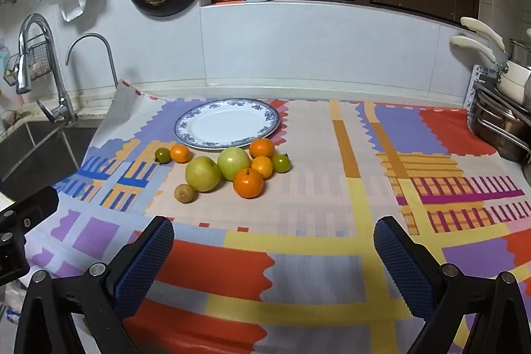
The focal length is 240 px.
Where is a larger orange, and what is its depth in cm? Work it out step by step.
Location: (247, 182)
Edge pixels: (237, 172), (259, 194)
Size in the image = √((259 - 237)² + (194 - 172)²) = 31 px
Actual size ≈ 4.0 cm
Distance from the camera = focal length · actual size / size in the image = 240 · 4.0 / 31 = 31.0 cm
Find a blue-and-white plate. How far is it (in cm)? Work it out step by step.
Location: (234, 121)
Edge pixels: (174, 131), (279, 115)
Size in the image = √((279 - 174)² + (131 - 115)²) = 106 px
Actual size ≈ 21.7 cm
Distance from the camera = focal length · actual size / size in the image = 240 · 21.7 / 106 = 49.1 cm
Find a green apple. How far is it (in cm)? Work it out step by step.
Location: (234, 159)
Edge pixels: (221, 171), (245, 151)
Size in the image = √((245 - 221)² + (171 - 151)²) = 31 px
Actual size ≈ 4.4 cm
Distance from the camera = focal length · actual size / size in the image = 240 · 4.4 / 31 = 34.1 cm
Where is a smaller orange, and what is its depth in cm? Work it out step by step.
Location: (260, 146)
Edge pixels: (249, 148), (274, 147)
Size in the image = √((274 - 249)² + (148 - 147)²) = 25 px
Actual size ≈ 4.0 cm
Distance from the camera = focal length · actual size / size in the image = 240 · 4.0 / 25 = 38.4 cm
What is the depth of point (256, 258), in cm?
24.5
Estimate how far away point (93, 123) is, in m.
0.574
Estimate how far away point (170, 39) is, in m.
0.538
